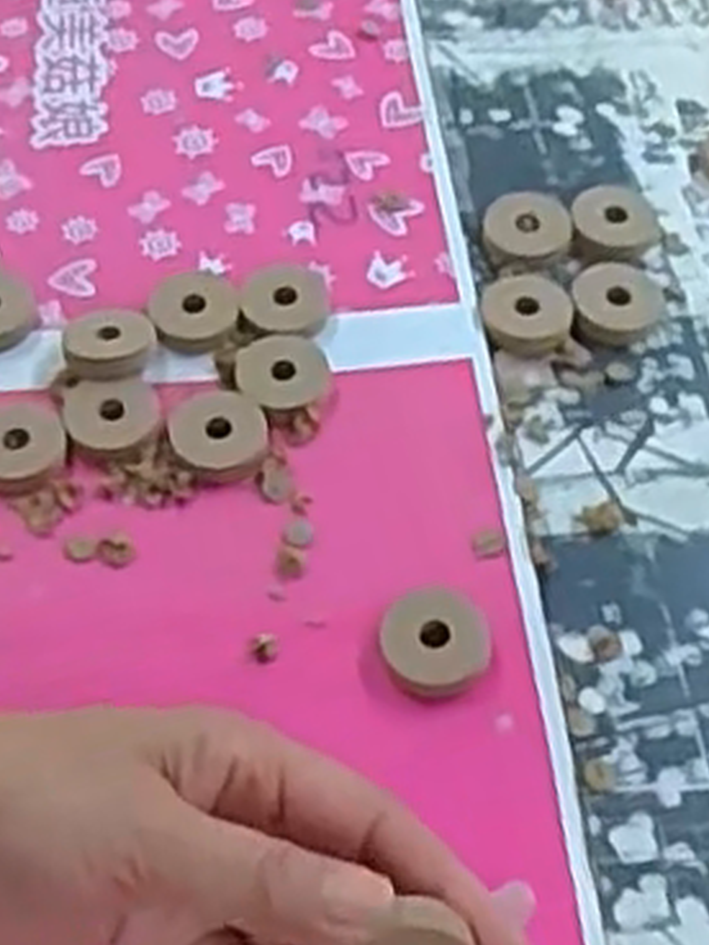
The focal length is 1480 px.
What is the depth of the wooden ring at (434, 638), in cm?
47.9
